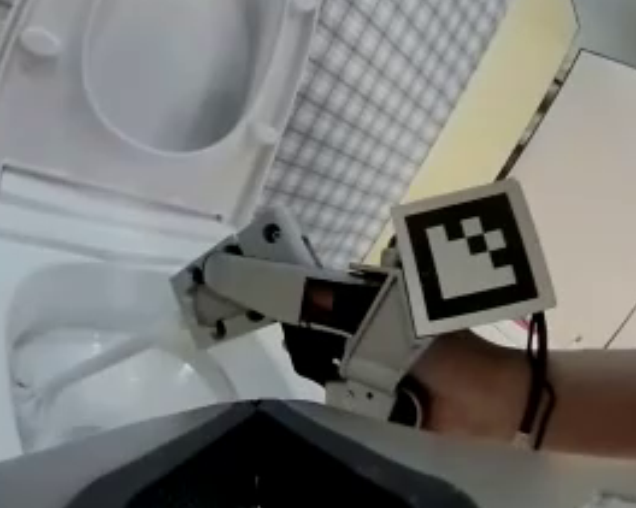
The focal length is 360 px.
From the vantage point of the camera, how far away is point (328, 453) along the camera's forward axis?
0.077m

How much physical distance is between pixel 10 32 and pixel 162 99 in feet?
0.662

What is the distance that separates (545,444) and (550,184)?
1812mm

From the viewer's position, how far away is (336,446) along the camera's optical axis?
81 mm

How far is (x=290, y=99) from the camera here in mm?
469

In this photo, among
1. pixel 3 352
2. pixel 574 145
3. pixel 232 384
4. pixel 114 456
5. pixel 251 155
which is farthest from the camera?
pixel 574 145

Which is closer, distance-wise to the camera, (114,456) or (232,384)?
(114,456)

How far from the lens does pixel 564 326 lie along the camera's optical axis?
151.9 centimetres

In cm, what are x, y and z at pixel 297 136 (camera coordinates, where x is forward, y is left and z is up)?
(85.4, 4.4, 28.6)

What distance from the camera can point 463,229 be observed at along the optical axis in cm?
16.6

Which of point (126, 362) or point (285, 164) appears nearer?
point (126, 362)

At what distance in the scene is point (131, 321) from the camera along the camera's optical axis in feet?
1.367

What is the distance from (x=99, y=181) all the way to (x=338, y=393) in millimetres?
339

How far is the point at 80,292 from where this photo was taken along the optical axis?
341 millimetres

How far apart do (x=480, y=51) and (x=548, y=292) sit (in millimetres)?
1248

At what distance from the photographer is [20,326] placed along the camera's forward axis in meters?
0.272

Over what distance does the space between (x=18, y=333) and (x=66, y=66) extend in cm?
26.9

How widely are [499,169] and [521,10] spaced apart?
71.7cm

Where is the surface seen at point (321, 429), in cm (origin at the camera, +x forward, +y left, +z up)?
(9.0, -0.2, -4.4)

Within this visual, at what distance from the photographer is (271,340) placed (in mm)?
400

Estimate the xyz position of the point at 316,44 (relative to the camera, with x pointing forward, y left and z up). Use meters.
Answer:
(0.724, -0.012, 0.457)

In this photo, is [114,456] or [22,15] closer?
[114,456]

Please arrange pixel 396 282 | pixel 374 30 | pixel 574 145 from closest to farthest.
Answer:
pixel 396 282 < pixel 374 30 < pixel 574 145
